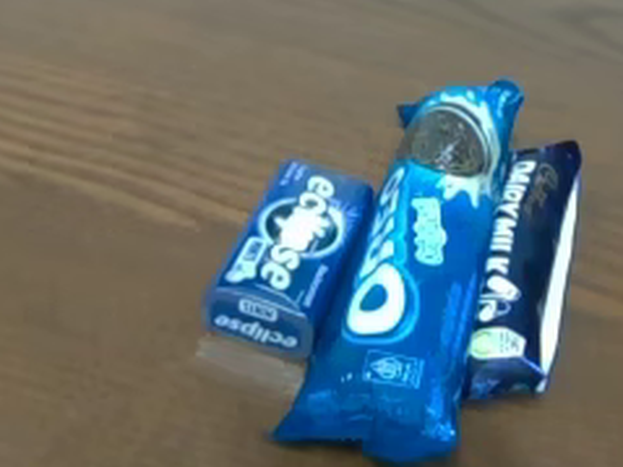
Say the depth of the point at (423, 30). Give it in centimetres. Estimated at 46.8cm.
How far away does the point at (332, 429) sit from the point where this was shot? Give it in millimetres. I'd say 257mm.
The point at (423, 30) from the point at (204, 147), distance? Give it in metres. About 0.165m, straight-line.
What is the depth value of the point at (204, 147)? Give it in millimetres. 370mm, roughly.
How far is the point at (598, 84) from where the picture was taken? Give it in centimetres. I'd estimate 45.1cm.
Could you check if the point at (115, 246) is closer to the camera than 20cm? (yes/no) no
